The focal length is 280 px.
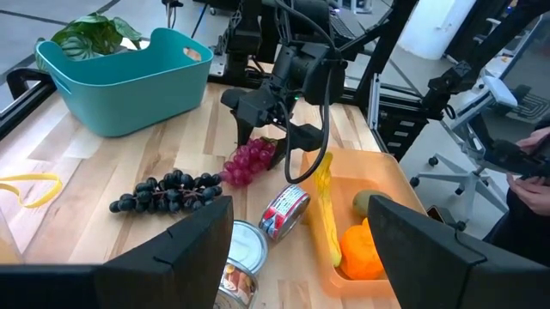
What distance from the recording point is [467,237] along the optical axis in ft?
0.231

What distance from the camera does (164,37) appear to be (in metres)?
0.629

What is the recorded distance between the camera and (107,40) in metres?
0.589

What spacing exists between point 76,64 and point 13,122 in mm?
148

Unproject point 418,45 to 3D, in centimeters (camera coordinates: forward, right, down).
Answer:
(418.3, 214.8, -169.2)

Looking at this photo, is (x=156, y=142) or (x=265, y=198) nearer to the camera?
(x=265, y=198)

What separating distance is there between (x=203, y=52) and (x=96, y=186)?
0.338m

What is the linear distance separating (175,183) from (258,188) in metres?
0.142

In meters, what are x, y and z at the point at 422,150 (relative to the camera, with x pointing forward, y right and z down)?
(2.391, 1.254, -0.058)

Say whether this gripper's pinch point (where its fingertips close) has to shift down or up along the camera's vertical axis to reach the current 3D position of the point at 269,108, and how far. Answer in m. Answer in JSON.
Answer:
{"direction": "up", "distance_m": 0.091}

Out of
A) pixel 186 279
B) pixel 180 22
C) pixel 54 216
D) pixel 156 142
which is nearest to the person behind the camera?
pixel 186 279

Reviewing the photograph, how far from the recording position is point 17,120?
483 mm

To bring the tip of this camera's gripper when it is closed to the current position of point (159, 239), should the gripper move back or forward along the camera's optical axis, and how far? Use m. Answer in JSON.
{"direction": "back", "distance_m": 0.041}

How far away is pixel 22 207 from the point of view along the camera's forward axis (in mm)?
375

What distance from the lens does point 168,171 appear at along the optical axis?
18.89 inches

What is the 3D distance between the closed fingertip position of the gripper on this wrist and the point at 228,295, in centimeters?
21.2

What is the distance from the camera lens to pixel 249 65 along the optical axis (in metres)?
0.818

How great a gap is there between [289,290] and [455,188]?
2.235 m

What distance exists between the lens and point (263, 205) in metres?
0.471

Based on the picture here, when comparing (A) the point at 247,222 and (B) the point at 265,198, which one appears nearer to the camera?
(A) the point at 247,222

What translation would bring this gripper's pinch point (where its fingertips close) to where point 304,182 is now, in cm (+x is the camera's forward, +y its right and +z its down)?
(38.3, 3.8, 2.5)

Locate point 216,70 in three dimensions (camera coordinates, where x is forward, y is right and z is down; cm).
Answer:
(73.6, -16.0, -23.0)

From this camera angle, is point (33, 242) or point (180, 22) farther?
point (180, 22)

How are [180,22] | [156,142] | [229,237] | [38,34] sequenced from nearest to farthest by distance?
[229,237]
[156,142]
[180,22]
[38,34]

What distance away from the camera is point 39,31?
8.243ft

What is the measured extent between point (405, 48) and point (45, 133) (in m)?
4.831

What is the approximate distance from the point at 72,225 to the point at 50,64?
258 mm
